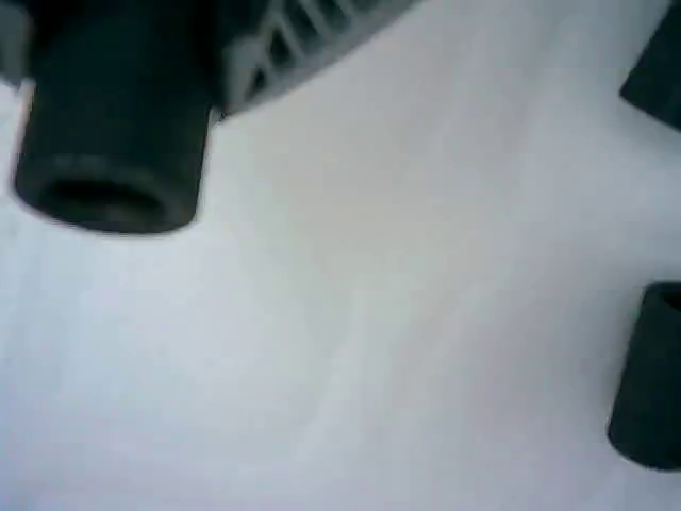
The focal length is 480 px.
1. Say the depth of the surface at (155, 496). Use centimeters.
It's 17.9 centimeters away.
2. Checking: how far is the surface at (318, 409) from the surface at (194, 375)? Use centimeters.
Roughly 5.3 centimeters in a straight line.
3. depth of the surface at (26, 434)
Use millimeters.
182 millimeters from the camera.
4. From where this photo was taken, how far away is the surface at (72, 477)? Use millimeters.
178 millimeters.
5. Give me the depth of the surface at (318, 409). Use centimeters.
It's about 20.0 centimeters away.
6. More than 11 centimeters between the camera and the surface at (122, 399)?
Yes
